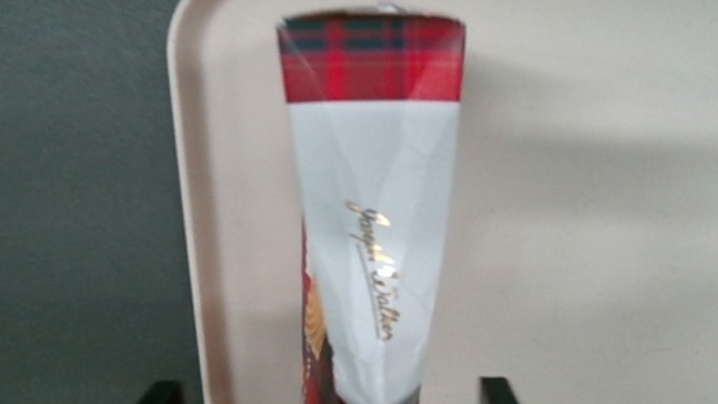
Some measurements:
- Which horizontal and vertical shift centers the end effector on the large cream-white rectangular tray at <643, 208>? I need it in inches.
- Right by 4.9 inches, up by 1.4 inches.
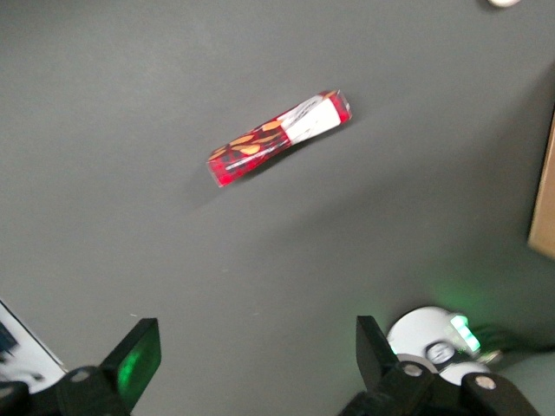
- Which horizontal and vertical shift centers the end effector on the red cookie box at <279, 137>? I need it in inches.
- Right by 0.5 inches, up by 4.1 inches.
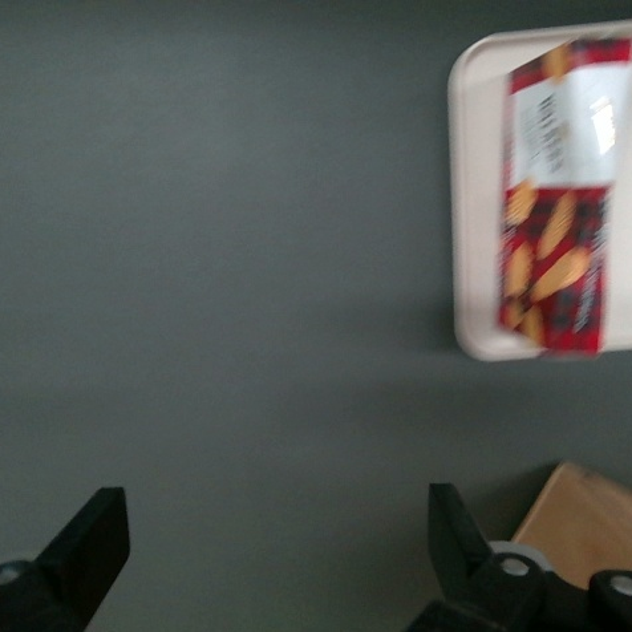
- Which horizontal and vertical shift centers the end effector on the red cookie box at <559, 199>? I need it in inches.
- Right by 7.5 inches, up by 4.2 inches.
